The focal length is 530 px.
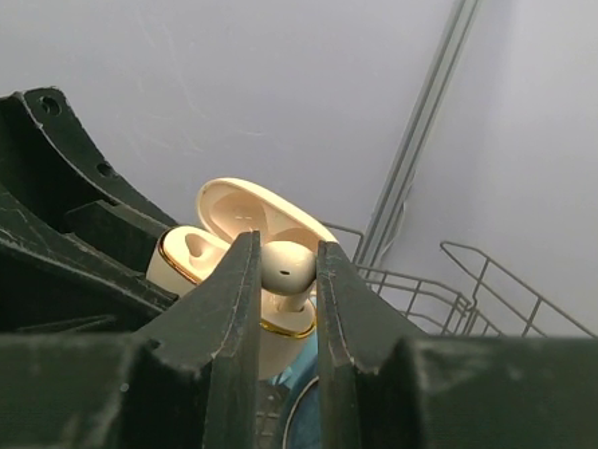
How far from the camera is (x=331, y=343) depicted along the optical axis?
7.9cm

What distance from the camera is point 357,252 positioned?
36.20 inches

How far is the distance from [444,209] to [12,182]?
761mm

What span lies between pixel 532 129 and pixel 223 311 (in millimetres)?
760

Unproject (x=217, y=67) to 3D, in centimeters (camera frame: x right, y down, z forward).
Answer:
(-10.2, -19.7, 64.9)

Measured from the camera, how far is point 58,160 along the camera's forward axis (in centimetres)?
18.5

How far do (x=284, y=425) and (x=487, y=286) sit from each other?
401 mm

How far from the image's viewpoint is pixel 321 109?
0.76 metres

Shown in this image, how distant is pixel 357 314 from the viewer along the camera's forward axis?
91 millimetres

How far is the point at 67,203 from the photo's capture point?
0.19 m

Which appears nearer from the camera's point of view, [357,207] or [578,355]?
[578,355]

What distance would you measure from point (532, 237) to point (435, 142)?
234 millimetres

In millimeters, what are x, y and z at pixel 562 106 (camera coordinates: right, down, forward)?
(365, -163, 715)

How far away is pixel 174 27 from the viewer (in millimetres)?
599

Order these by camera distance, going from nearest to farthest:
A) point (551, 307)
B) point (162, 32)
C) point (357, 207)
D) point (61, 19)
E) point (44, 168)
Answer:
point (44, 168) → point (61, 19) → point (162, 32) → point (551, 307) → point (357, 207)

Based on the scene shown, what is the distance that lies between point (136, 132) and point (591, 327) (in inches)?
24.64

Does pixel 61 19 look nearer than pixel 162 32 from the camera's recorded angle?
Yes

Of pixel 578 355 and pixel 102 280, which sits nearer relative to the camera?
pixel 578 355

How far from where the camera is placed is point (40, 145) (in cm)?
18.6

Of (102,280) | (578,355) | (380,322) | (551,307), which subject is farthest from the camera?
(551,307)

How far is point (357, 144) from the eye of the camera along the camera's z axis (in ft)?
2.73

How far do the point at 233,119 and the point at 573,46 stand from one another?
476 millimetres

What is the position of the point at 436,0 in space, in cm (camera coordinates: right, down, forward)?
(21.4, -34.8, 79.3)
